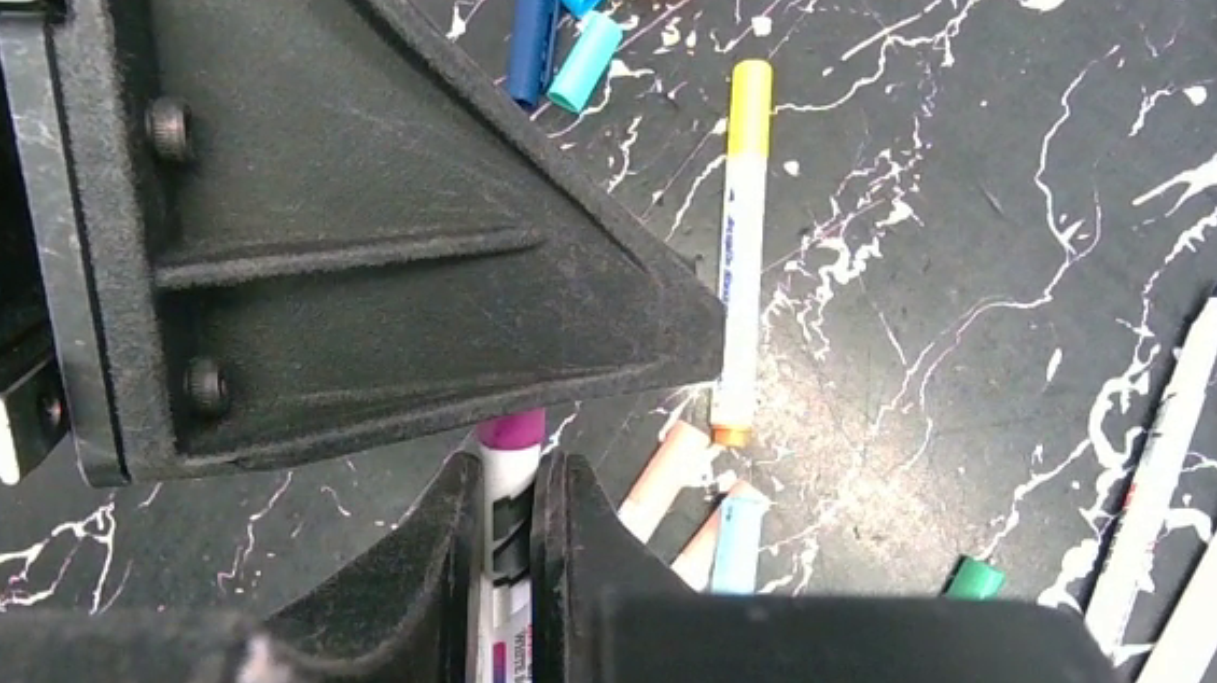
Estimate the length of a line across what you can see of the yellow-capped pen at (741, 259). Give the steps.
Actual size: about 12.2 cm
Endpoints: (731, 445), (752, 62)
Apparent size = sqrt((752 - 731)^2 + (445 - 62)^2) = 384 px
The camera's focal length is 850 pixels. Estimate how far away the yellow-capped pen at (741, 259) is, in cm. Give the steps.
Depth = focal length * actual size / apparent size = 850 * 12.2 / 384 = 27.0 cm
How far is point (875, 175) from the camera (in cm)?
27.1
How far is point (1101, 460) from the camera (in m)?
0.26
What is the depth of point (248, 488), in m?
0.29
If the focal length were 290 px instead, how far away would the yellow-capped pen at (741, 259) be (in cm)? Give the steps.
Depth = focal length * actual size / apparent size = 290 * 12.2 / 384 = 9.2 cm
